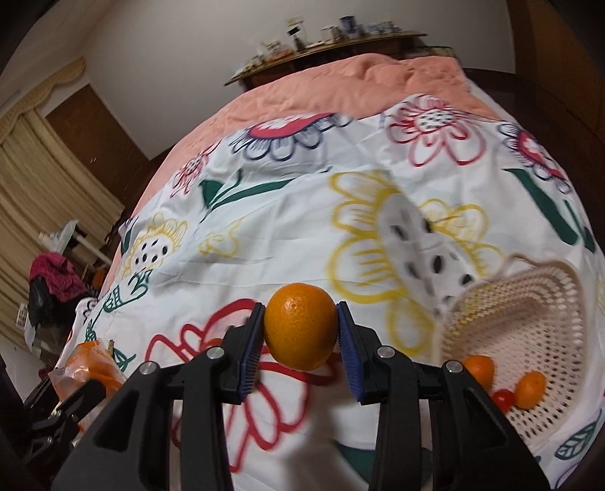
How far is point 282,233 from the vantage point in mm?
219

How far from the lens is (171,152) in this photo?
1302mm

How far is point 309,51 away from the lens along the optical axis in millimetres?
1552

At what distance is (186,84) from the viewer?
216.4cm

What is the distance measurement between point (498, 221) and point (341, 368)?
0.255m

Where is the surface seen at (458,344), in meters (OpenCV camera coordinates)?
(0.158, 0.096, 0.179)

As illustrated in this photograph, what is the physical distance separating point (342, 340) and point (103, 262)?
2869 mm

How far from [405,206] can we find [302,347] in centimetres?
20.5

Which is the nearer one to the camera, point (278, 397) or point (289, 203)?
point (278, 397)

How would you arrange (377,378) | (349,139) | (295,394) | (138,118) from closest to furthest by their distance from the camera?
1. (377,378)
2. (295,394)
3. (349,139)
4. (138,118)

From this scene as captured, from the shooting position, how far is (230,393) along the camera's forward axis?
0.205 ft

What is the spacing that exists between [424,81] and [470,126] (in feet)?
1.521

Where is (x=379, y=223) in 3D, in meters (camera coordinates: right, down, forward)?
(0.069, -0.023, 0.197)

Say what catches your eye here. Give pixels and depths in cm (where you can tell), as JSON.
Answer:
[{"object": "basket", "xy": [529, 302]}, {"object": "small red fruit", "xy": [504, 398]}, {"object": "bedsheet", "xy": [287, 227], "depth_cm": 22.0}]

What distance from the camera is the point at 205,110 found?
2.526 m

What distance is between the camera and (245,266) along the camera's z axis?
22.2cm

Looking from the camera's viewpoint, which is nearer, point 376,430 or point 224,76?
point 376,430

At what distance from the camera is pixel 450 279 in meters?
0.219
